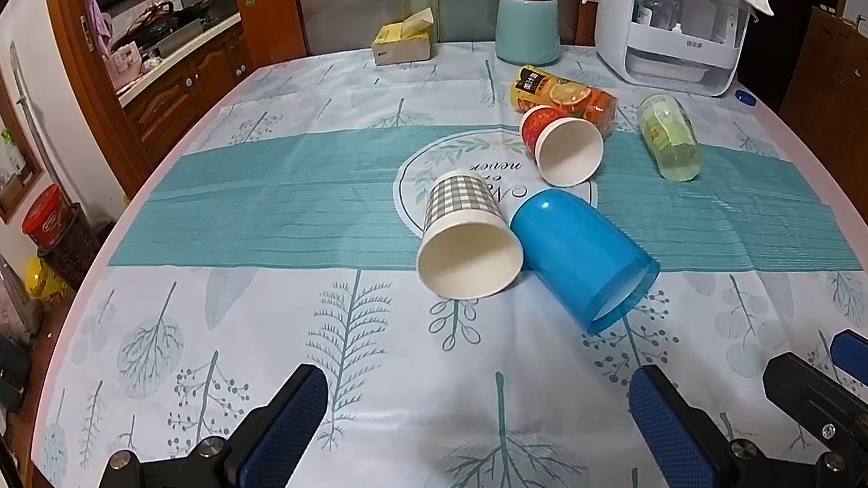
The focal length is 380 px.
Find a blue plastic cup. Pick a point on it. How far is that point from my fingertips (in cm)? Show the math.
Where the fingertips would meet: at (474, 362), depth ≈ 13.1 cm
Blue plastic cup: at (586, 262), depth ≈ 23.5 cm
Forward = object depth − fingertip depth = 23.5 − 13.1 = 10.4 cm
Right of the fingertips ≈ 7.3 cm
Down from the fingertips ≈ -3.6 cm
Total distance = √(forward² + right² + down²) = √(10.4² + 7.3² + (-3.6)²) = 13.2 cm
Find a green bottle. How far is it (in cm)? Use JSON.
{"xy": [664, 125], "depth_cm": 36.0}
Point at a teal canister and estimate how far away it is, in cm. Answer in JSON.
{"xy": [526, 37], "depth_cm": 53.3}
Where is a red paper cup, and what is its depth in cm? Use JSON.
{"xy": [566, 147], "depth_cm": 34.1}
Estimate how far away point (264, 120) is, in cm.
48.2
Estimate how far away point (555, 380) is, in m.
0.239
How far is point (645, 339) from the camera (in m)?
0.256
